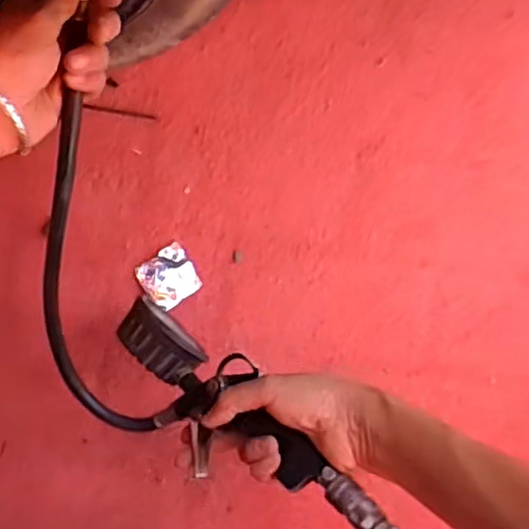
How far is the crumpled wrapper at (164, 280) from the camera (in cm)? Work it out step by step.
Edge pixels: (145, 295), (192, 260)
True span ≈ 5.3 cm
Apparent span = √((192 − 145)² + (295 − 260)²) = 59 px
Focal length ≈ 680 px
Depth = focal length × true span / apparent span = 680 × 5.3 / 59 = 61.1 cm
